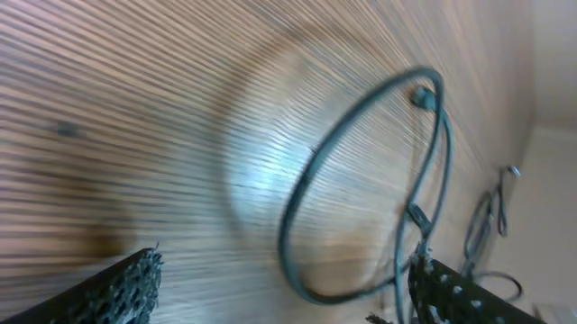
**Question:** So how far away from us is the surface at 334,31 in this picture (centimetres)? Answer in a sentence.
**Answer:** Seen from the camera, the surface at 334,31 lies at a depth of 14.5 cm.

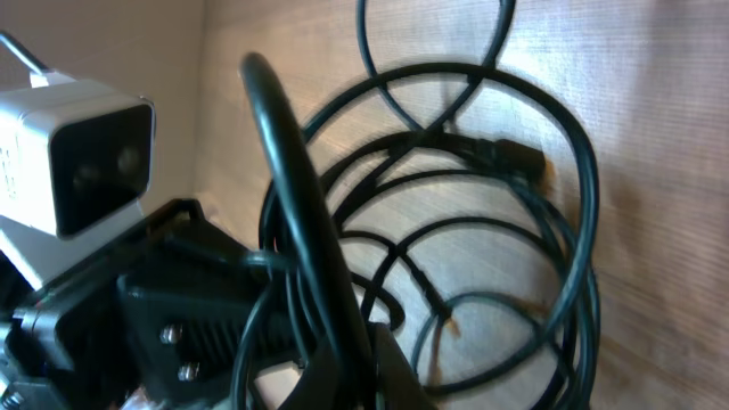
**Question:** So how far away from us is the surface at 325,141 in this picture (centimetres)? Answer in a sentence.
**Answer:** Seen from the camera, the surface at 325,141 lies at a depth of 34.8 cm.

